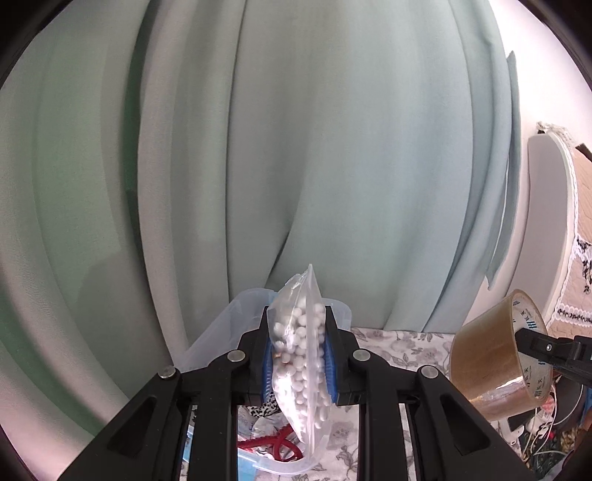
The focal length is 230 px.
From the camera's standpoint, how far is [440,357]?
421 mm

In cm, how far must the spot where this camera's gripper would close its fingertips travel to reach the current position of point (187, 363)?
22.0

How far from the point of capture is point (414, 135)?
1.032 feet

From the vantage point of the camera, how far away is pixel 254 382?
0.070m

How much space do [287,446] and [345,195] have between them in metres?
0.381

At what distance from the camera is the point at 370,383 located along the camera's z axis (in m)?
0.062

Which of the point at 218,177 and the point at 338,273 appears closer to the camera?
the point at 218,177

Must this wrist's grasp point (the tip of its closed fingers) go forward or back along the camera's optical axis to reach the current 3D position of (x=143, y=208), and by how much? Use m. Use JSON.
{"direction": "forward", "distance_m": 0.105}

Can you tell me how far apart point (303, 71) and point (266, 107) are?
94mm

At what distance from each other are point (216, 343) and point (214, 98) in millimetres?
382

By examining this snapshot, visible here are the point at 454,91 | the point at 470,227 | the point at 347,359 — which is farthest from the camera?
the point at 470,227

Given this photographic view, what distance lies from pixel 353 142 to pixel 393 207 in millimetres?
142

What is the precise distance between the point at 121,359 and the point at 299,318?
1.240 feet

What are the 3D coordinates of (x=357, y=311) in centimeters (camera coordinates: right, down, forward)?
(14.9, 13.6, 50.7)

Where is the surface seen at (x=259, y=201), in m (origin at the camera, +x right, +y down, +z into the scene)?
(-0.063, -0.095, 0.397)

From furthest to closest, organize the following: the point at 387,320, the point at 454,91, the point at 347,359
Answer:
the point at 387,320 → the point at 454,91 → the point at 347,359

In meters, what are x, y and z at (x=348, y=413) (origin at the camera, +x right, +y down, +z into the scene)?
(0.098, 0.289, 0.329)

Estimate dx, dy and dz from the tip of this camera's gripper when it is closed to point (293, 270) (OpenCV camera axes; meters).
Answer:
(-0.002, -0.001, 0.336)

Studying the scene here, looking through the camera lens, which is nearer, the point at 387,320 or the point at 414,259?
the point at 414,259

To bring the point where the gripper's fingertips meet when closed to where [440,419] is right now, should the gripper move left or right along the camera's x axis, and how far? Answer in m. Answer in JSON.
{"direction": "right", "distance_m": 0.043}

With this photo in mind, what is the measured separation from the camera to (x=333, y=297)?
48.6cm

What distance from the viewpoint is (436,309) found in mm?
454

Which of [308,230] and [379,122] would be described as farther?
[308,230]

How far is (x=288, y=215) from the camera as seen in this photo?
16.72 inches

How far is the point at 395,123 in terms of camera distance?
31.1 centimetres

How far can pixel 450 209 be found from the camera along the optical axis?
1.105ft

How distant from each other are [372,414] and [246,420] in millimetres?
312
